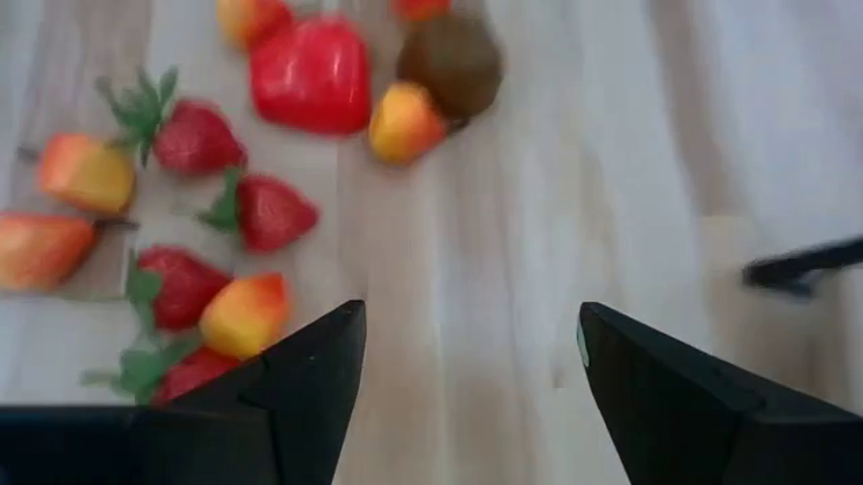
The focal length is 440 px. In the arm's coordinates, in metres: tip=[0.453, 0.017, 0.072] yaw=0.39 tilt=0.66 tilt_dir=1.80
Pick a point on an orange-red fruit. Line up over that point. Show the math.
Orange-red fruit: pixel (46, 241)
Where the gripper would land: (431, 341)
Error right in the picture ≈ -0.145 m
Error up in the picture ≈ 0.031 m
Picture right, in the arm's axes = (cos(yaw), sin(yaw)) = (cos(0.39), sin(0.39)) = (0.925, 0.380)
Picture up, in the arm's axes = (-sin(yaw), cos(yaw)) = (-0.380, 0.925)
Move = error right × picture right + error up × picture up = -0.145 × (0.925, 0.380) + 0.031 × (-0.380, 0.925) = (-0.146, -0.026) m
Target = tip + move = (0.453, 0.017) + (-0.146, -0.026) = (0.307, -0.009) m
Distance to move = √((-0.146)² + (-0.026)²) = 0.148 m
Lined up before moving (within 0.02 m)? 0.148 ≥ 0.02, so no
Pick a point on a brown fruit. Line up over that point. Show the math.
Brown fruit: pixel (451, 59)
Where the gripper would land: (431, 341)
Error right in the picture ≈ 0.004 m
Error up in the picture ≈ 0.120 m
Picture right, in the arm's axes = (cos(yaw), sin(yaw)) = (cos(0.39), sin(0.39)) = (0.925, 0.380)
Picture up, in the arm's axes = (-sin(yaw), cos(yaw)) = (-0.380, 0.925)
Move = error right × picture right + error up × picture up = 0.004 × (0.925, 0.380) + 0.120 × (-0.380, 0.925) = (-0.042, 0.113) m
Target = tip + move = (0.453, 0.017) + (-0.042, 0.113) = (0.411, 0.130) m
Distance to move = √((-0.042)² + 0.113²) = 0.121 m
Lined up before moving (within 0.02 m)? 0.121 ≥ 0.02, so no
